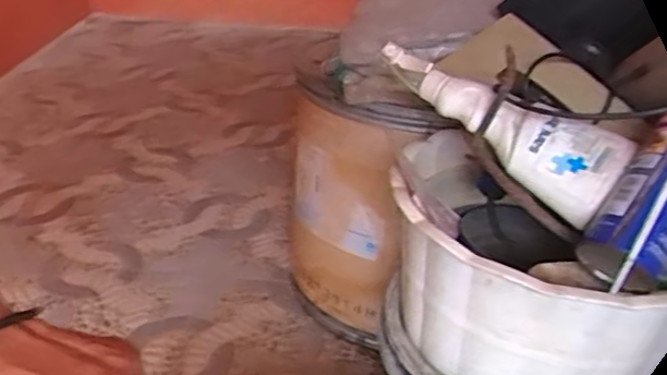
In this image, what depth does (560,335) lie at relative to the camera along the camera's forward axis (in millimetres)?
556

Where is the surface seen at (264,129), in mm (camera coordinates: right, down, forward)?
(-171, -144, 1676)

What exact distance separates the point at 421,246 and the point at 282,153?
0.984 metres

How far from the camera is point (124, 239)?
1.248 meters

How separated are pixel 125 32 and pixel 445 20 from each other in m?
1.748

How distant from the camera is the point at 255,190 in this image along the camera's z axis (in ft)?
4.696

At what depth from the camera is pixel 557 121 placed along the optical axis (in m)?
0.613

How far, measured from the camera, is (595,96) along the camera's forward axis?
2.335 feet

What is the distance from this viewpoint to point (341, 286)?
101.9cm

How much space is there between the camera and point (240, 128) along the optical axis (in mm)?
1698

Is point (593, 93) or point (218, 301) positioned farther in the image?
point (218, 301)

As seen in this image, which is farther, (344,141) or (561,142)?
(344,141)

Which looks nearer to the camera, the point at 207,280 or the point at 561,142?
the point at 561,142

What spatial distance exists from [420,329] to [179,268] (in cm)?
64.4

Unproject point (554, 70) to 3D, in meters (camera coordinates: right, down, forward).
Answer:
(0.232, -0.123, 0.712)

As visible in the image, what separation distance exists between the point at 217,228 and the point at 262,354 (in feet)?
1.159

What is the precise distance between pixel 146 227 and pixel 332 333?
0.449m

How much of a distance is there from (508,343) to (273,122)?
118.7cm

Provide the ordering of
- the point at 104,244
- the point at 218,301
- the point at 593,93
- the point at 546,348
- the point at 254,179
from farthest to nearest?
the point at 254,179, the point at 104,244, the point at 218,301, the point at 593,93, the point at 546,348

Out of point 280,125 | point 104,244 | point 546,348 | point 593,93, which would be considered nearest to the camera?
point 546,348

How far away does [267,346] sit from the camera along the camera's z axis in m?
1.028

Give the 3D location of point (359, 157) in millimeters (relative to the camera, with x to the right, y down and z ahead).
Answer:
(35, -41, 916)

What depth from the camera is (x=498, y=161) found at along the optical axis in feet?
2.028
